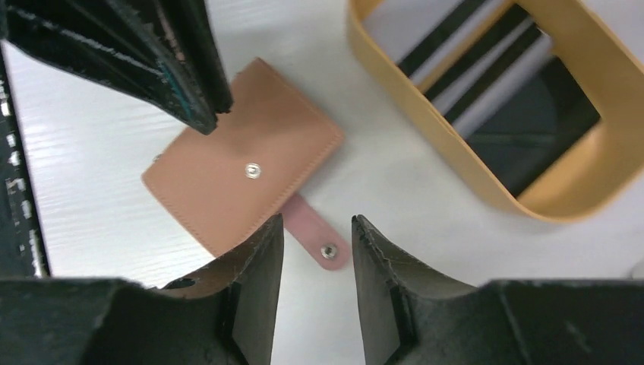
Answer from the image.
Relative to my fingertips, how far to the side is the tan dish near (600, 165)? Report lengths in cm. Right 17.6cm.
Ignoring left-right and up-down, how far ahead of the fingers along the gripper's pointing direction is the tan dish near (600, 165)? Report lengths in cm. Roughly 5.6cm.
